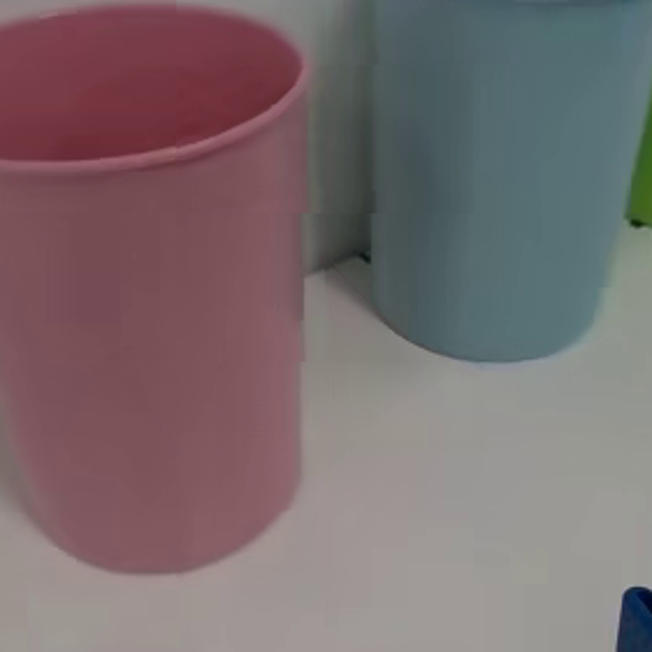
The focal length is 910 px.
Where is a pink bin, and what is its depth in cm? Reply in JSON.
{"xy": [124, 247], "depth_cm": 32.1}
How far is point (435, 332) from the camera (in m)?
0.552
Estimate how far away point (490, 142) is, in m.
0.456
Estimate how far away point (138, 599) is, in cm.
44.0
